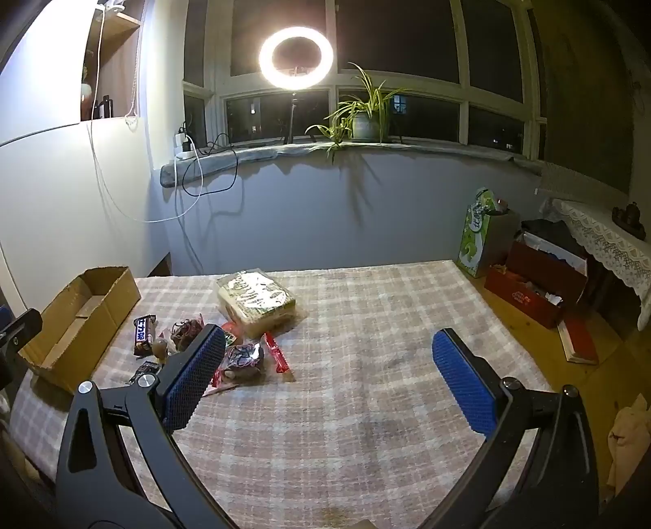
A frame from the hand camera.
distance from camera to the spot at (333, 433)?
18.6 centimetres

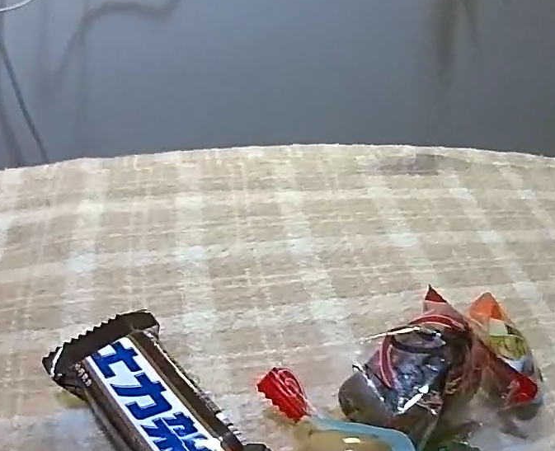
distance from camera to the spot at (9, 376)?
15.6 centimetres

